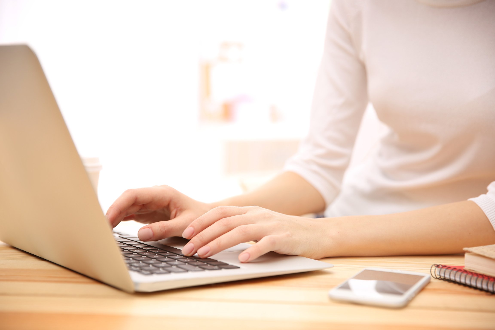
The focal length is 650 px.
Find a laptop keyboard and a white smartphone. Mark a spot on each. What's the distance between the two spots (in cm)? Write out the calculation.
Laptop keyboard: pixel (162, 258), depth ≈ 73.6 cm
White smartphone: pixel (380, 287), depth ≈ 68.3 cm
Offset across the image ≈ 23.9 cm
Depth offset = 73.6 − 68.3 = 5.3 cm
Straight-line distance = √(offset across the image² + depth offset²) = √(23.9² + 5.3²) = 24.5 cm
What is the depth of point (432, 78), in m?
1.042
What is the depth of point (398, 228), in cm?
86.4
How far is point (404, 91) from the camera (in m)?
1.069
